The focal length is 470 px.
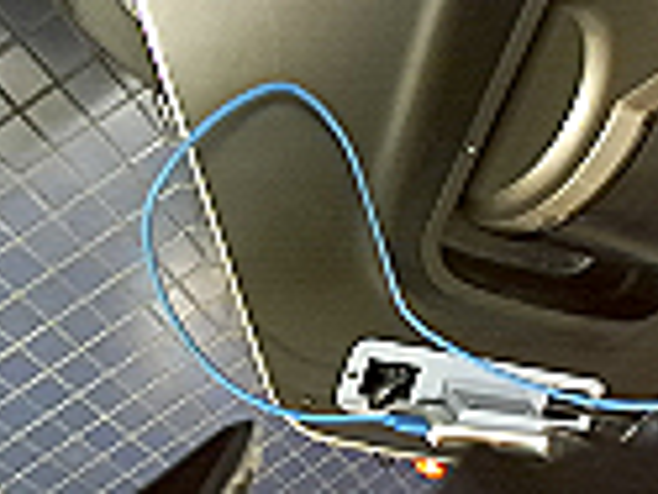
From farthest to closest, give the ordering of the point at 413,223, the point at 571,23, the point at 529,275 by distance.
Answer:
the point at 529,275 → the point at 413,223 → the point at 571,23

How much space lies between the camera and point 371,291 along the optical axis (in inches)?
11.82

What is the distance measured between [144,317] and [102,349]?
2.92 inches

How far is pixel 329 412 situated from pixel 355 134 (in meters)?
0.18

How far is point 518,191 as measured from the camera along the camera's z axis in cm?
23.9

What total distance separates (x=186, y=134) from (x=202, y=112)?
0.046 ft

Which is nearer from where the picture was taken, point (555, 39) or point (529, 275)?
point (555, 39)

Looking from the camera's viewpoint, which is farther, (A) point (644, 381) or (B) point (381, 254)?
(A) point (644, 381)

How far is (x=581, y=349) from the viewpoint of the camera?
0.36 m

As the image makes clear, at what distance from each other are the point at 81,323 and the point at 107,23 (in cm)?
45.1

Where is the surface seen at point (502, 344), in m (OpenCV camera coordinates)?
(0.123, 0.069, 0.337)

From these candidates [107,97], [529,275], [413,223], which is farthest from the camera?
[107,97]

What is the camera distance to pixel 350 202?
282mm

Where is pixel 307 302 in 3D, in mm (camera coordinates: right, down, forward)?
(-13, 34, 291)

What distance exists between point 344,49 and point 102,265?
0.48 m

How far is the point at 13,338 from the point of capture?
60.6cm

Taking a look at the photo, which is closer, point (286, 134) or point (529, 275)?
point (286, 134)

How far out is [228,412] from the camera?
73.0 cm

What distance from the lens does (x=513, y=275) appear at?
348 mm

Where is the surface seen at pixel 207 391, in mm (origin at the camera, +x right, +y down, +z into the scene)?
(-185, 221, 710)

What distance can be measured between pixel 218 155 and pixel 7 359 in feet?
1.82

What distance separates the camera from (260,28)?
0.804 ft

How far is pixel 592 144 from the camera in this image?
211mm
